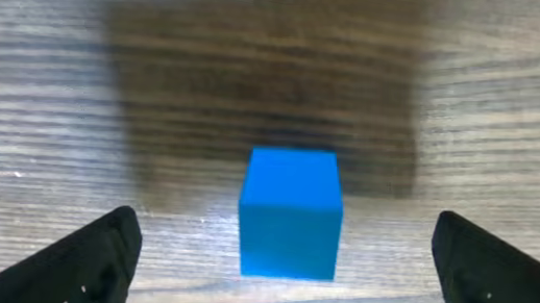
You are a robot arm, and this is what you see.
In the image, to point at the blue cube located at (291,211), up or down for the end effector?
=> Up
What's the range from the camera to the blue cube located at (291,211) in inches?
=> 3.3in
